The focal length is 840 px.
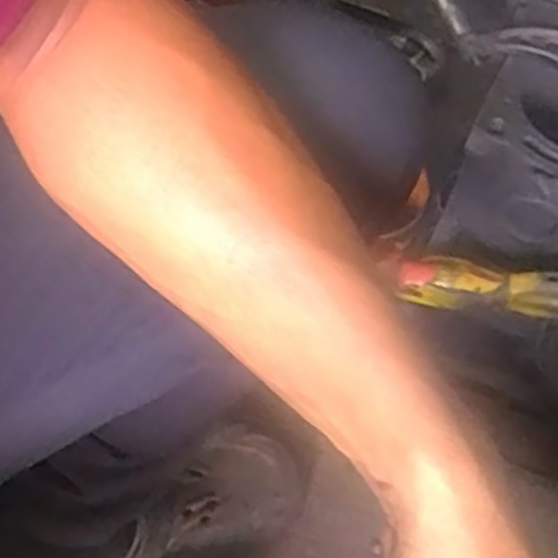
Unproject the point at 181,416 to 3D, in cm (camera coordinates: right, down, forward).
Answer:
(-5.6, 7.9, 48.3)

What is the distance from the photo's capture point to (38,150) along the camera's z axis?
0.318 m

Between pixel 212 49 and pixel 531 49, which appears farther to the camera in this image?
pixel 531 49

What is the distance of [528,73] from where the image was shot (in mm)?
556

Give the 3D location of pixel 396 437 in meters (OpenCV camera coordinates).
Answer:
(0.038, 0.051, 0.269)

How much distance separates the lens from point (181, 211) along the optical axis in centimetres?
29.3

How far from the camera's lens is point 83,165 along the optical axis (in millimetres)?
303

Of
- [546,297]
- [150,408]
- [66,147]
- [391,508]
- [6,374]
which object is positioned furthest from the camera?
[546,297]

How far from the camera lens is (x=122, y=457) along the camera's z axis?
0.491m

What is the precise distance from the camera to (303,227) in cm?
28.9

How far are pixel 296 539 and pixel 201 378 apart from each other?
0.256 m

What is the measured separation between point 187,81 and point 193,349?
0.137 metres

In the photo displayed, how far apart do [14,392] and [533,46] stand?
398 millimetres

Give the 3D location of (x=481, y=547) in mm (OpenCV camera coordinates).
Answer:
(62, 83, 256)

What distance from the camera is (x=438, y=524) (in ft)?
0.854

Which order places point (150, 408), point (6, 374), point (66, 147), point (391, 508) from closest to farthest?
point (391, 508) < point (66, 147) < point (6, 374) < point (150, 408)

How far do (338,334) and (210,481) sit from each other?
0.385 m

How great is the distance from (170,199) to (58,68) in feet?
0.202

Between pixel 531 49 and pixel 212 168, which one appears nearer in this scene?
pixel 212 168

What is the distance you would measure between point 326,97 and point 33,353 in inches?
6.84

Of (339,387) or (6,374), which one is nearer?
(339,387)

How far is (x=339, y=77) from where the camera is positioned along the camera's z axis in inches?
14.43

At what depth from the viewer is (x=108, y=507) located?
0.528 m
